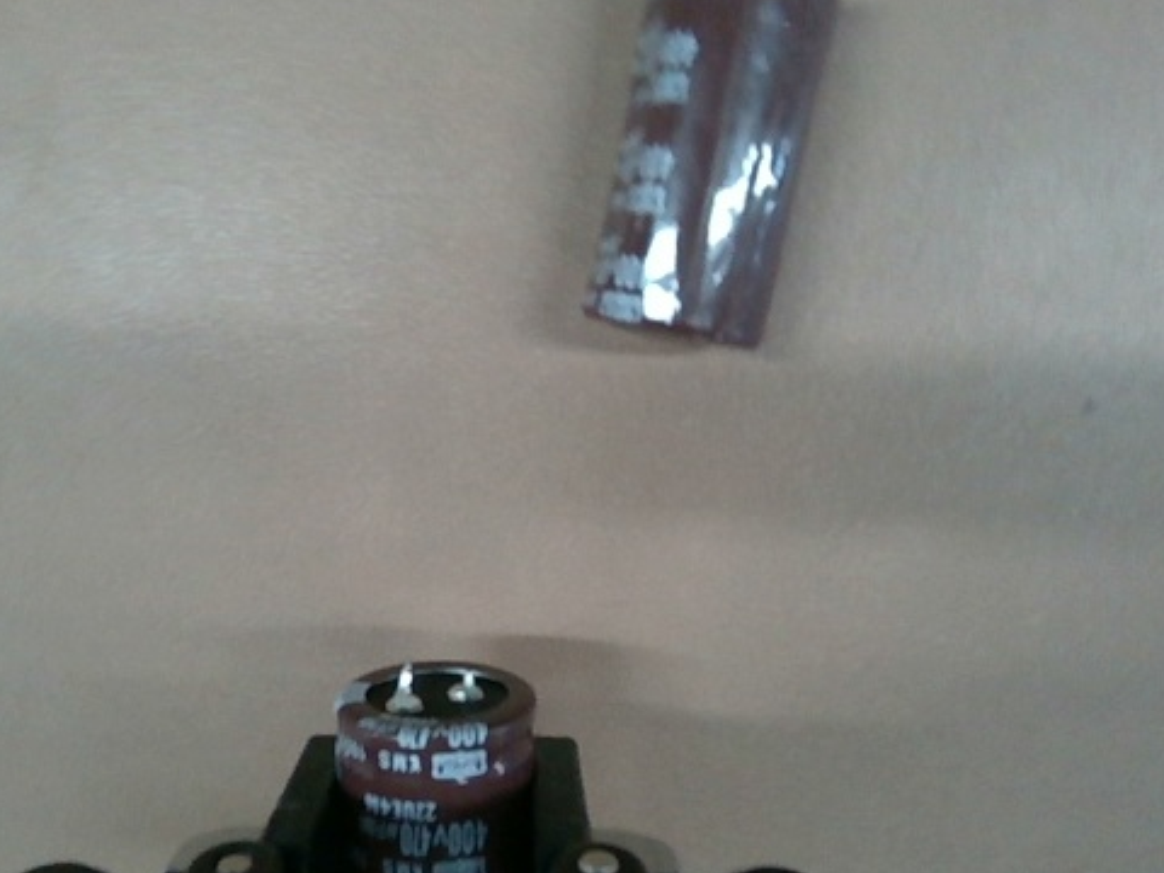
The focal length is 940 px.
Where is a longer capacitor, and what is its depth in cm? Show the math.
Position in the image: (714, 120)
Opposite edges: (627, 103), (803, 138)
Span in the image = √((803 − 627)² + (138 − 103)²) = 179 px
Real span ≈ 2.7 cm
Depth = focal length × real span / span in the image = 940 × 2.7 / 179 = 14.2 cm
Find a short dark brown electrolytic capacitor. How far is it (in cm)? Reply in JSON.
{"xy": [437, 726], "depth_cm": 12.8}
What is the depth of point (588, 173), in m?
0.166
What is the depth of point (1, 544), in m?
0.186
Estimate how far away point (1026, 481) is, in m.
0.167
